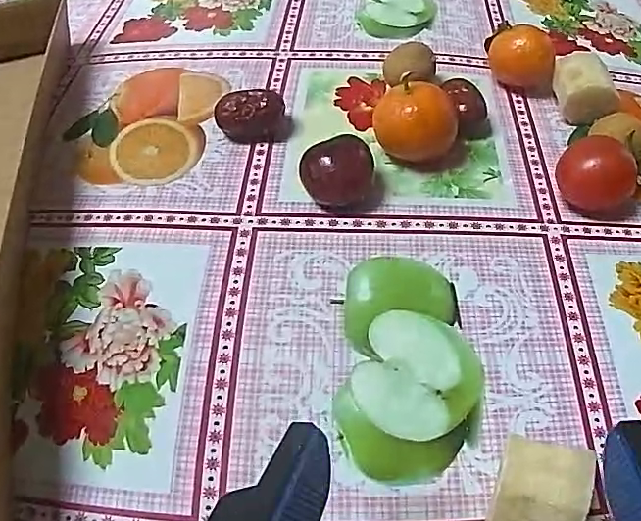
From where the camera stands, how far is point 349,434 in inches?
7.15

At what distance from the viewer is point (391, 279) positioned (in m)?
0.219

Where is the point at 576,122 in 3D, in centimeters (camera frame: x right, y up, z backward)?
(12.3, 6.9, -27.1)

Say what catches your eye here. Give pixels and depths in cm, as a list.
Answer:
- wrinkled red date [248, 114]: 25.9 cm
- kiwi [410, 64]: 27.5 cm
- peeled banana chunk [540, 496]: 13.8 cm
- red tomato [595, 175]: 22.1 cm

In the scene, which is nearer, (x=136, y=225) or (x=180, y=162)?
(x=136, y=225)

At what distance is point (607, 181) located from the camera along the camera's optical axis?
22.0 cm

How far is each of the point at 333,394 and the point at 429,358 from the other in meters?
0.034

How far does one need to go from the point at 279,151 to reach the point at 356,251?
6.6cm

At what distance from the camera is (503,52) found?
279 millimetres

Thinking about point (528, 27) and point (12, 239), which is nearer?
point (12, 239)

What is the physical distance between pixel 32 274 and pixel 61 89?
0.128m

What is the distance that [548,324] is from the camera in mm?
203

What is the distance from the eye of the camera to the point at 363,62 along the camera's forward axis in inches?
12.17

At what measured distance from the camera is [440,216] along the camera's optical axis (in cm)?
23.8

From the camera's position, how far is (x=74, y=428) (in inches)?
7.25

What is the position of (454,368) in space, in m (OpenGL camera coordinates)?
(0.044, -0.036, -0.194)

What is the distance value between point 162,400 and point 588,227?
0.584 ft
